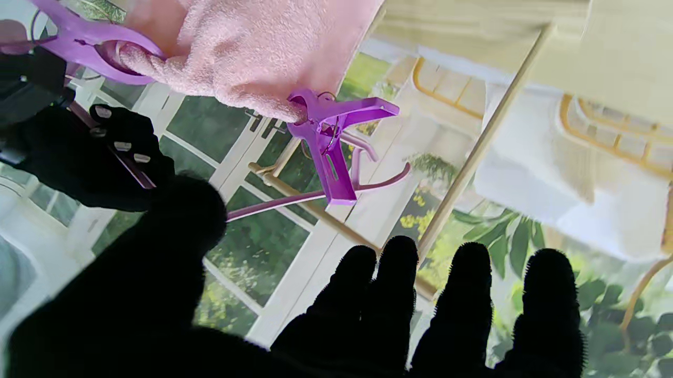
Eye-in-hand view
Prompt: What is the Euclidean distance between the point at (294, 161) and the point at (621, 200) (inches)? Digits only.
Response: 22.8

Prompt: Please tell me the depth of the point at (570, 137) as seen from the camera. Measure in inches. Digits only.
Response: 19.6

Prompt: How far is the point at (621, 200) from me, looking through this camera (inches)? Digits only.
Response: 17.9

Prompt: Report the point-to-point distance between the point at (522, 138) and the point at (581, 114). Measure in inches. Digits only.
Response: 3.8

Prompt: distance camera the point at (654, 159)
Measure in inches. Digits only.
Response: 17.6

